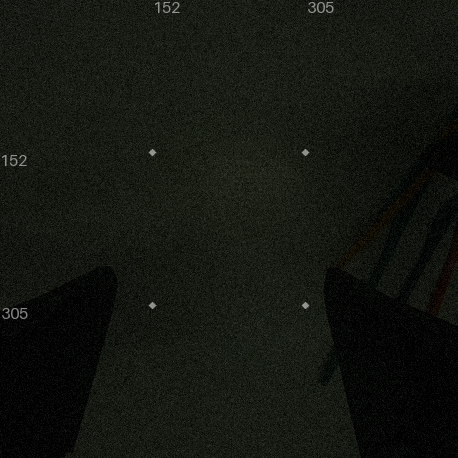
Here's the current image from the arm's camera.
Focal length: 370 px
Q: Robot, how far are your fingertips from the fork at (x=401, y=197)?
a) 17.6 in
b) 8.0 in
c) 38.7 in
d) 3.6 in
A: b
